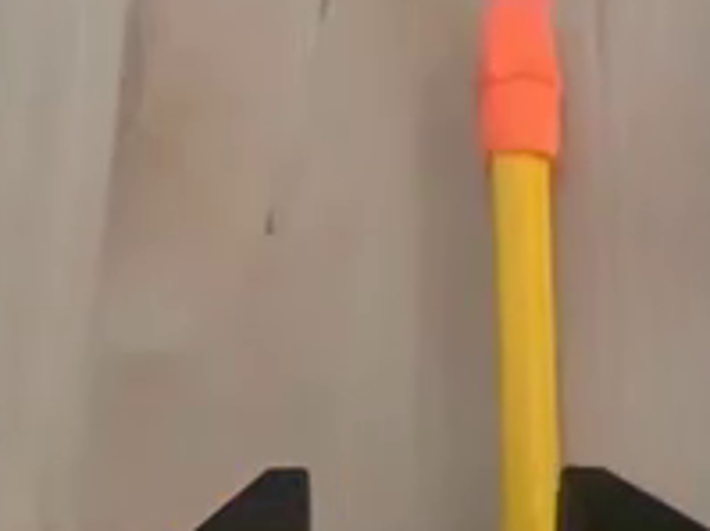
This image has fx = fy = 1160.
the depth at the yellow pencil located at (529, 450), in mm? Roughly 138 mm
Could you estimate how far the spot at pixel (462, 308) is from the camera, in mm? Roughly 150 mm
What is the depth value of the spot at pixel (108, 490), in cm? Roughly 15.3 cm
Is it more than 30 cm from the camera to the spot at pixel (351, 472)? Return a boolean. False
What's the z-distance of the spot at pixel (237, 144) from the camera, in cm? Roughly 16.5 cm
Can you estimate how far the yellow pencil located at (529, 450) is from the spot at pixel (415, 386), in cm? Roughly 1.8 cm
